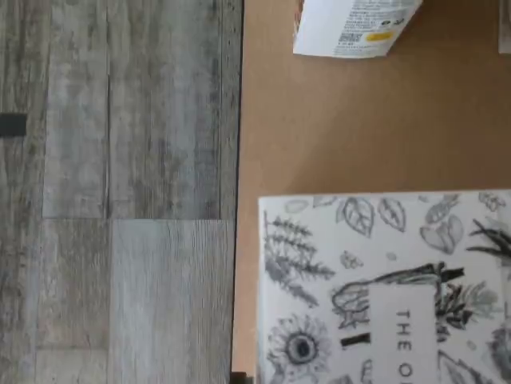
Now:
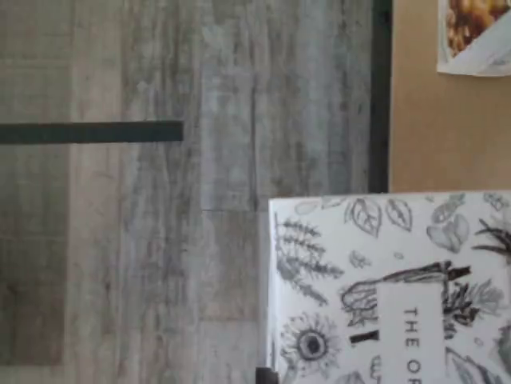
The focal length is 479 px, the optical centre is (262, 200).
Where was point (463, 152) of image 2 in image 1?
[322, 145]
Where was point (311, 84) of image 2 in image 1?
[177, 72]
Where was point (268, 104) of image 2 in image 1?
[127, 94]
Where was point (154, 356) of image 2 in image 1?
out of view
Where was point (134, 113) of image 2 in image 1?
out of view
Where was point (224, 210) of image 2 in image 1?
[71, 218]
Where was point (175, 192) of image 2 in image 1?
[13, 196]
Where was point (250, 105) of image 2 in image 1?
[105, 95]
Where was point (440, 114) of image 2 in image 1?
[295, 100]
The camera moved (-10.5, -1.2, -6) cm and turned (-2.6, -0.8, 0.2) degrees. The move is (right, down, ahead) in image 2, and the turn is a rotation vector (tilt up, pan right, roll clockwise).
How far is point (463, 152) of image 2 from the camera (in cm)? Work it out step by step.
Same point in image 1: (322, 145)
Lens distortion: small
Corrected for the turn = (322, 145) rotated by (2.6, 0.8, -0.2) degrees = (329, 122)
Disparity in x = 329 − 463 = -134 px
Pixels from centre = 329 − 262 = 67 px
Depth = (focal length × move right − pixels from centre × move ahead) / disparity = (479 × (-10.5) − 67 × (-6)) / (-134) = (-5029.5 − (-402)) / (-134) = -4627.5 / (-134) = 34.5 cm
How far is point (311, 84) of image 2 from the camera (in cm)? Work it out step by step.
Same point in image 1: (177, 72)
Lens distortion: small
Corrected for the turn = (177, 72) rotated by (2.6, 0.8, -0.2) degrees = (182, 49)
Disparity in x = 182 − 311 = -129 px
Pixels from centre = 182 − 262 = -80 px
Depth = (focal length × move right − pixels from centre × move ahead) / disparity = (479 × (-10.5) − (-80) × (-6)) / (-129) = (-5029.5 − 480) / (-129) = -5509.5 / (-129) = 42.7 cm
